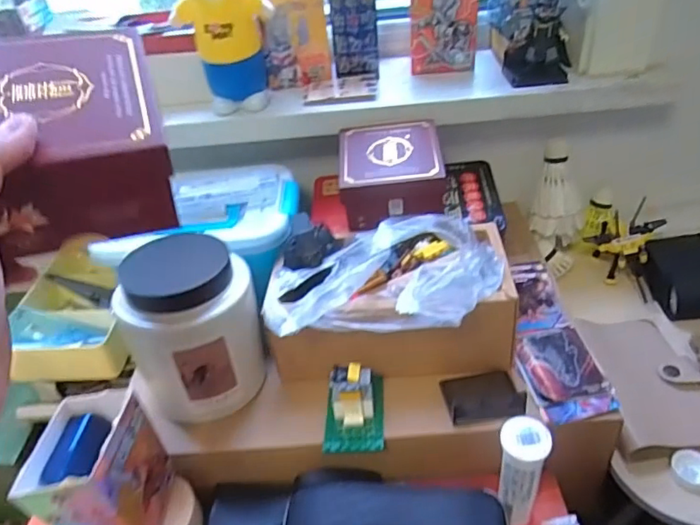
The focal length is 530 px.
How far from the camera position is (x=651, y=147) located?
61.5cm

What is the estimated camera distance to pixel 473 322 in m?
0.46

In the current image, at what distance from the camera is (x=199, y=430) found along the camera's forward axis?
45.8cm

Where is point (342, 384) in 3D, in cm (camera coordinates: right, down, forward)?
(-0.6, 9.6, 42.0)

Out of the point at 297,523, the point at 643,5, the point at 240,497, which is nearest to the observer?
the point at 297,523

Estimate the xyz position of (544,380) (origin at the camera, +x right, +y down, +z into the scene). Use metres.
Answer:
(0.166, 0.101, 0.450)

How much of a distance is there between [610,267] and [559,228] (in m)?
0.08

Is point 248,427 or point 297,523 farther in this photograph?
point 248,427

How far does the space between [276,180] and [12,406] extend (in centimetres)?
35.7

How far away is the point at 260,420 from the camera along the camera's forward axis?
0.47 metres

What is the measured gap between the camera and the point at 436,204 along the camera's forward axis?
517mm

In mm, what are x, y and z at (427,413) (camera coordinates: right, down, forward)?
(66, 128, 449)

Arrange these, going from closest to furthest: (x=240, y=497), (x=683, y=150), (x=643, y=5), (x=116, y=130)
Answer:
1. (x=116, y=130)
2. (x=240, y=497)
3. (x=643, y=5)
4. (x=683, y=150)

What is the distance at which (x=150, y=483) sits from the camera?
40.1cm

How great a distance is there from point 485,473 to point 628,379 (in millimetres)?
204

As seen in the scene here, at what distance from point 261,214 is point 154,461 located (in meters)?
0.24

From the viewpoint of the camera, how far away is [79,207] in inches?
10.48

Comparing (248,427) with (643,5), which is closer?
(248,427)

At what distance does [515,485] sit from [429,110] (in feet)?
1.37

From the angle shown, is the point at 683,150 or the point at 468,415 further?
the point at 683,150

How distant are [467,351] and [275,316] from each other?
0.17 meters

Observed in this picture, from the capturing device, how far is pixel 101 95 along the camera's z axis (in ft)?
0.87

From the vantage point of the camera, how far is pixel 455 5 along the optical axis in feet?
1.87
